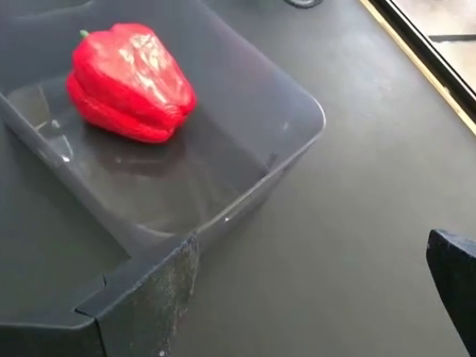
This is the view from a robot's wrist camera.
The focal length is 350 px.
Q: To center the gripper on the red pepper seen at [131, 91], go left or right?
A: left
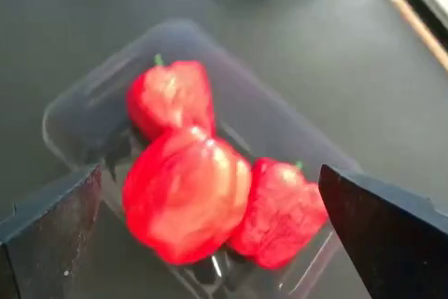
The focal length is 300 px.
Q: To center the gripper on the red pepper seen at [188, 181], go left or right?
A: left
